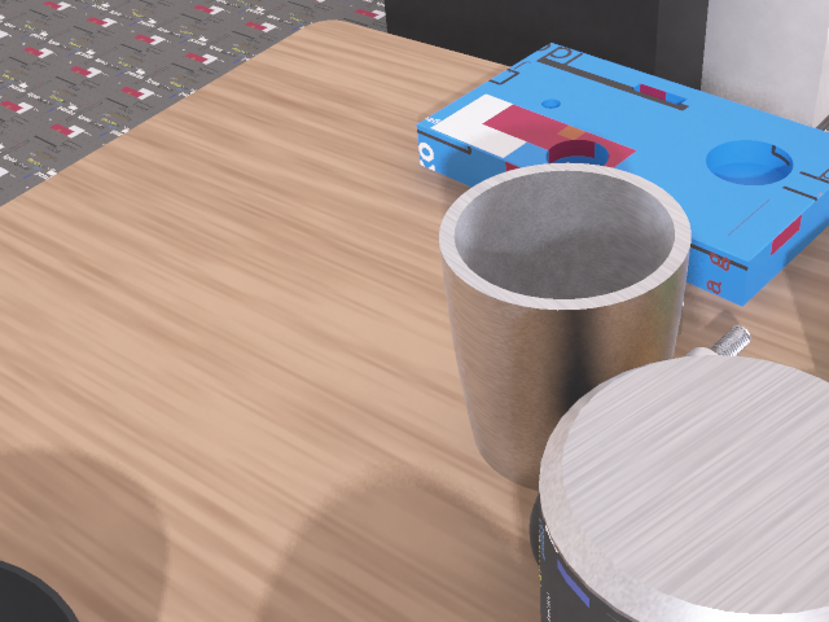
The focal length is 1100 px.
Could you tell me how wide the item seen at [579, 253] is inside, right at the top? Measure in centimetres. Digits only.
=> 6.3
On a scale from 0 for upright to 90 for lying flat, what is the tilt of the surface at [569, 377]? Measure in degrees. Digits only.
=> 3
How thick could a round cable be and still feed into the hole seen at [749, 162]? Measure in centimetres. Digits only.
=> 3.4
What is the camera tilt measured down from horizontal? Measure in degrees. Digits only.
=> 39
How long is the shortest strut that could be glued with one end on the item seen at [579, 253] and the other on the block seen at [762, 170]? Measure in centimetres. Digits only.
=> 5.6
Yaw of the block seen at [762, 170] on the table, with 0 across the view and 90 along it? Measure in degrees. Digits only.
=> 44
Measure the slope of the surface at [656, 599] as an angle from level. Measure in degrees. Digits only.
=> 45
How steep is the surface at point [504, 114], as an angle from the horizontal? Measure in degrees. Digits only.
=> 0
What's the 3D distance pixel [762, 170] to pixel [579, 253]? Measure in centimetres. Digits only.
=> 13.7
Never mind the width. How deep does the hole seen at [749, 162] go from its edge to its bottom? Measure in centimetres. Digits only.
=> 1.1
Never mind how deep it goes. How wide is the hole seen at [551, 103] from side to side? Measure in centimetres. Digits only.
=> 0.8
